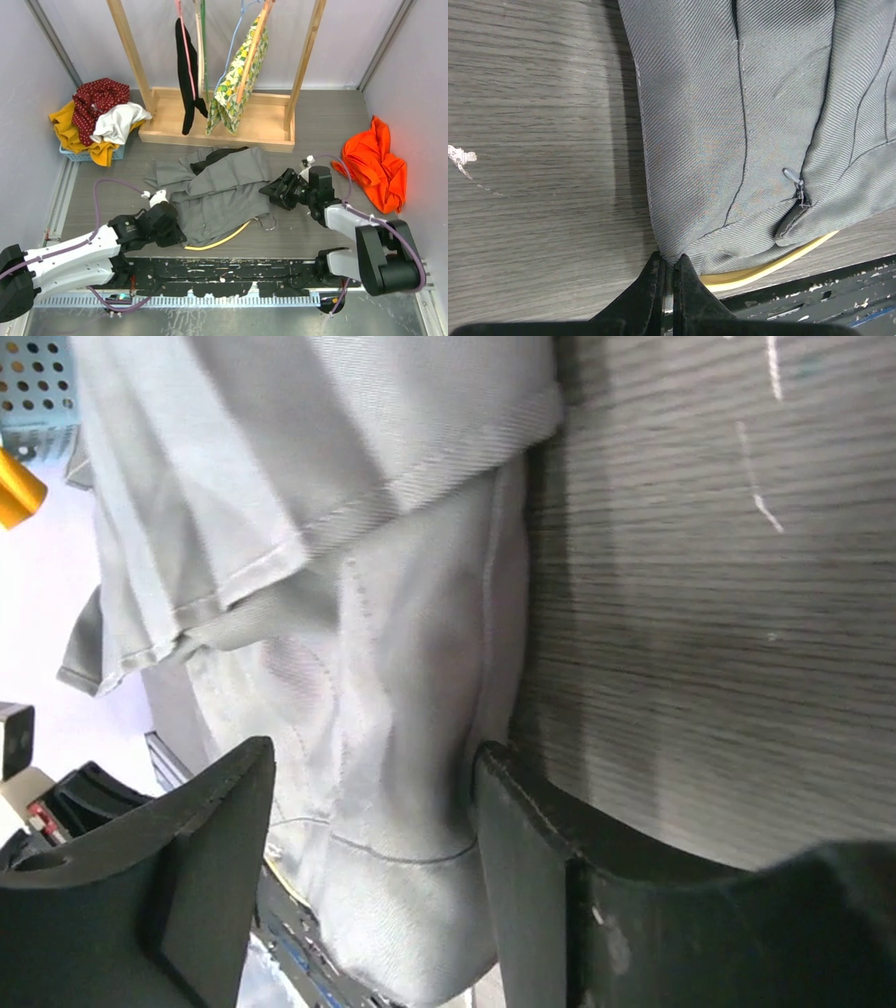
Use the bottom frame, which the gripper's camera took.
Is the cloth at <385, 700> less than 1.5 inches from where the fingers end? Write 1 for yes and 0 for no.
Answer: 1
